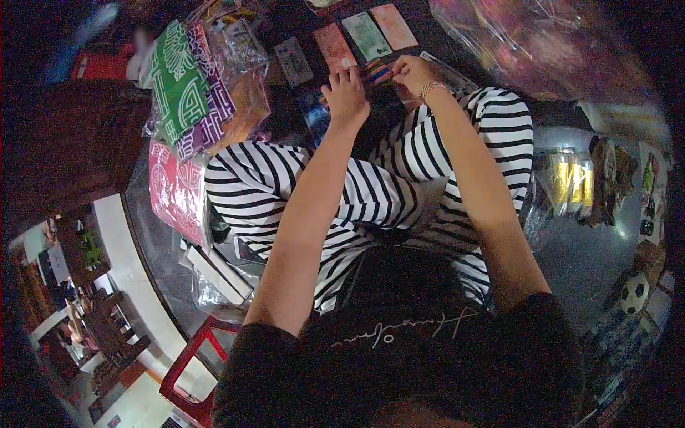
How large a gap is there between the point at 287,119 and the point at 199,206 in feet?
1.091

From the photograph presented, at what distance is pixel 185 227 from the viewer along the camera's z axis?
561 mm

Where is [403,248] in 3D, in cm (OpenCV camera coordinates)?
(10.1, 4.9, 37.1)

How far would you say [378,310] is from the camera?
319 millimetres

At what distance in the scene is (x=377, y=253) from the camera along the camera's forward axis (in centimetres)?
37.8

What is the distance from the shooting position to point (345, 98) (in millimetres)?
351

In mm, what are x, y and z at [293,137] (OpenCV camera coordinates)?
(-118, -188, 466)

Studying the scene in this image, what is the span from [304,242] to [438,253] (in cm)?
22.3

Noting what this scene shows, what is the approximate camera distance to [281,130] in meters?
0.453

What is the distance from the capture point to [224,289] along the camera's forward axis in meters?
0.716

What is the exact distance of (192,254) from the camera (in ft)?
2.213

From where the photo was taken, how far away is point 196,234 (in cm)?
56.3

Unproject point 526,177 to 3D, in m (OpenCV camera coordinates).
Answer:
(0.314, -0.074, 0.279)

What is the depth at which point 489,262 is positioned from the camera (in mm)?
240
